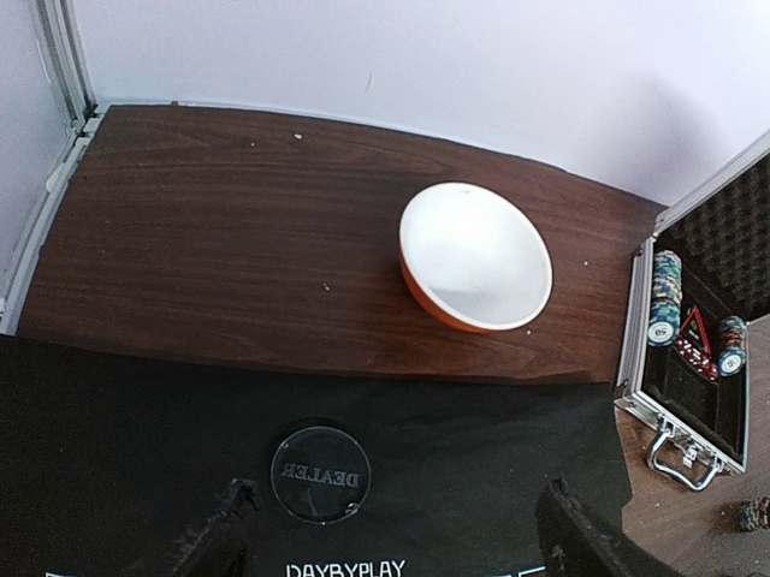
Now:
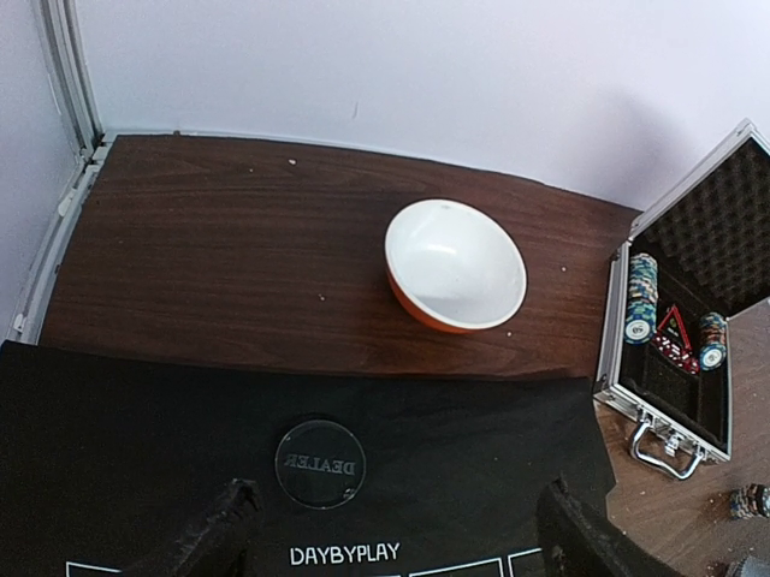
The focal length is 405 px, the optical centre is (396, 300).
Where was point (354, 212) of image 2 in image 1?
[364, 193]
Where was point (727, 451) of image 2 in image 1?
[742, 462]
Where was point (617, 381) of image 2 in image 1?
[640, 388]
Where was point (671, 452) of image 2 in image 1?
[689, 463]
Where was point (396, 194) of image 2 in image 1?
[410, 174]
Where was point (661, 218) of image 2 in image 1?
[688, 215]
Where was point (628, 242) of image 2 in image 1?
[653, 238]
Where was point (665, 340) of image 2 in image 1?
[687, 344]
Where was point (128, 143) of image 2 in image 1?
[121, 114]
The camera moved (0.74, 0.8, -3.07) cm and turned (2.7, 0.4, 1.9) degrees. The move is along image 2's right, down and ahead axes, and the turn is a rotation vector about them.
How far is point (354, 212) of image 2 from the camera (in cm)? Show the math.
Same point in image 1: (364, 193)
Lens distortion: small
Without the rotation = (364, 193) rotated by (-2.7, -0.4, -1.9) degrees = (358, 214)
Shift in x = 358 - 354 = 4 px, too small to triangulate
Depth by eye ~ 37.1 cm
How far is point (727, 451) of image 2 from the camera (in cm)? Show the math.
Same point in image 1: (742, 462)
Lens distortion: too large to triangulate
Depth by eye ~ 32.5 cm
